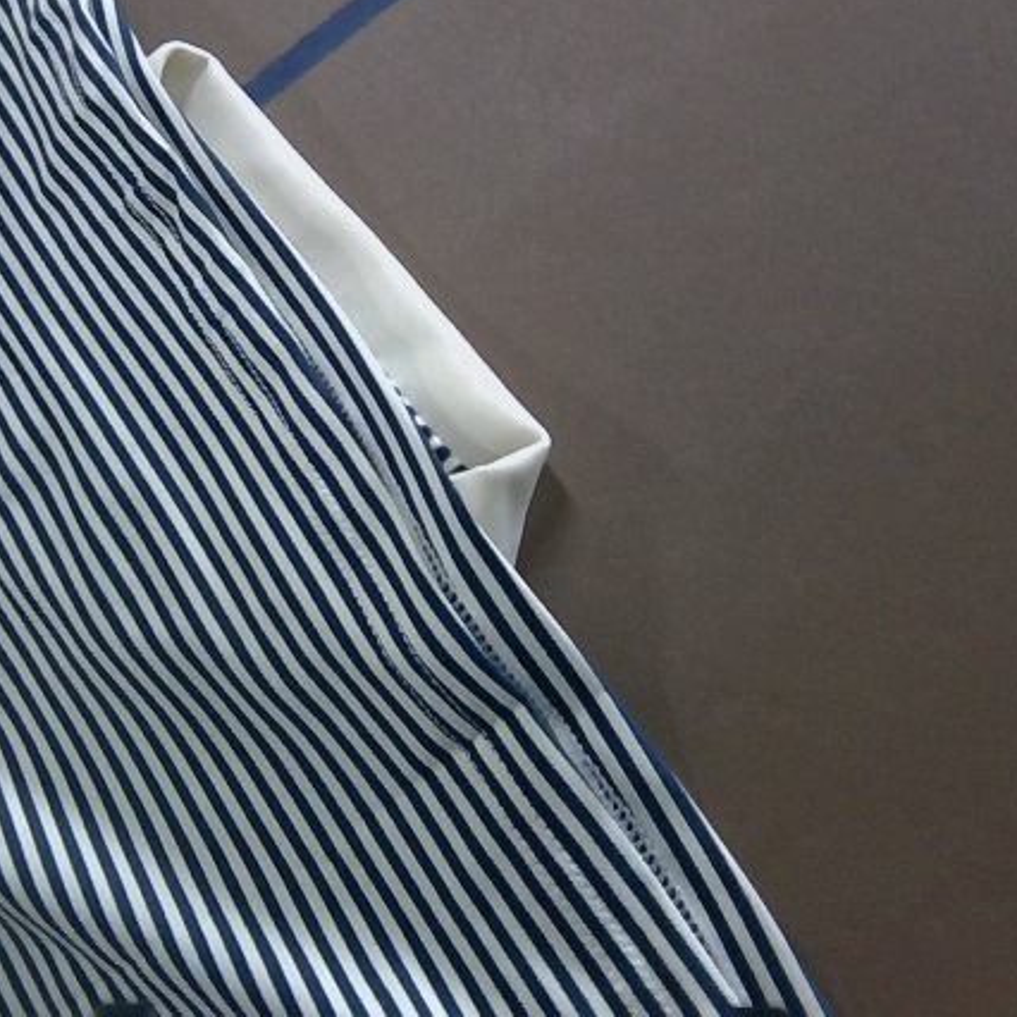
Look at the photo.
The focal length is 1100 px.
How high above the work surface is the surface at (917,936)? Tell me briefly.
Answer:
The surface at (917,936) is 0.000 metres above the work surface.
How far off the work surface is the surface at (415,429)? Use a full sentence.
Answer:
Measured up from the work surface, the surface at (415,429) is at 0.017 metres.
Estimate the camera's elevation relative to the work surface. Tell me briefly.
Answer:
The lens's height over the work surface is 0.265 metres.
